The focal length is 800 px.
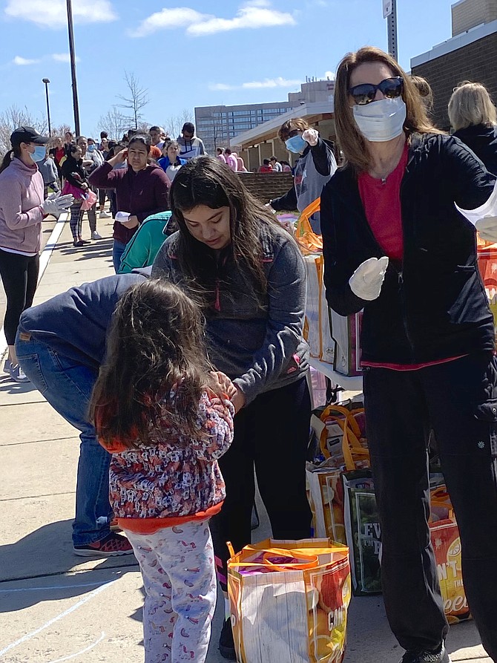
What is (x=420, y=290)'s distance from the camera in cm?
232

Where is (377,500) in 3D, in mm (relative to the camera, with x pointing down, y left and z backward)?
(544, -416, -2582)

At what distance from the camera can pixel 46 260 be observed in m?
14.5

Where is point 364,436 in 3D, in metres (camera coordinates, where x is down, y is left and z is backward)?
(0.46, -0.51, -3.54)

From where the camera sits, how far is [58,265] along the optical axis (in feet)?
45.8

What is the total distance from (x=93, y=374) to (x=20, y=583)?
3.28 ft

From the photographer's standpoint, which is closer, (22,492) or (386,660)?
(386,660)

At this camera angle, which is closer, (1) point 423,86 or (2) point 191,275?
(2) point 191,275

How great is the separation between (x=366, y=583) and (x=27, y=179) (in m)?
4.73

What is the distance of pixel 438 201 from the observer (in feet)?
7.50

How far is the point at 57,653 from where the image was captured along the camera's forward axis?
299 centimetres

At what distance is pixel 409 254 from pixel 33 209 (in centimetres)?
500

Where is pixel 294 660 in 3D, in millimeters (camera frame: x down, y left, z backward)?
(1051, -148, -2559)

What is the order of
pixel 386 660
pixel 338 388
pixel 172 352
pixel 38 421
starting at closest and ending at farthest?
1. pixel 172 352
2. pixel 386 660
3. pixel 338 388
4. pixel 38 421

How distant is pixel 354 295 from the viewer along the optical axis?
239 cm

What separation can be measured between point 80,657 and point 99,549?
850 millimetres

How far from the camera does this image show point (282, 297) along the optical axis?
277 cm

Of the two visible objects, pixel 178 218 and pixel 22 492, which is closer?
pixel 178 218

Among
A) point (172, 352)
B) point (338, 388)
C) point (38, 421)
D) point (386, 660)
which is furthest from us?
point (38, 421)

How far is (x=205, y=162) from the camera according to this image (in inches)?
106

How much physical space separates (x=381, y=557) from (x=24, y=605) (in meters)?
1.65

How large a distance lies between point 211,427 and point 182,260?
28.4 inches

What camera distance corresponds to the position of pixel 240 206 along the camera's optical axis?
2.72 meters
